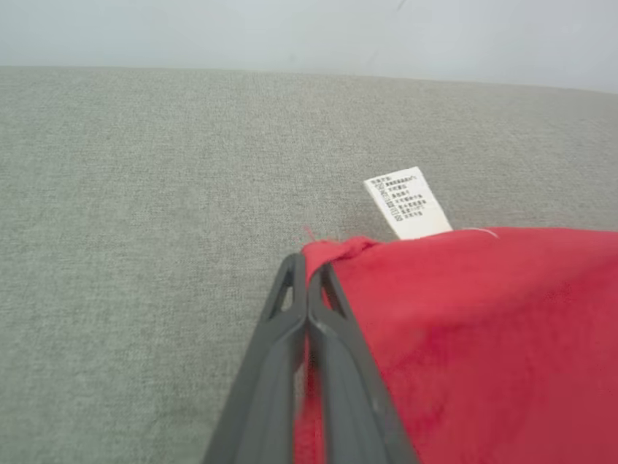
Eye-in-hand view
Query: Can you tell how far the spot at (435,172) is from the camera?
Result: 8.7 in
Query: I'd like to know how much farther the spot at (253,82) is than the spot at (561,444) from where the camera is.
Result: 5.4 in
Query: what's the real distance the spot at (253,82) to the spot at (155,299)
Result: 7.5 in
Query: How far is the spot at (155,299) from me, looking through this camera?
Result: 5.6 in
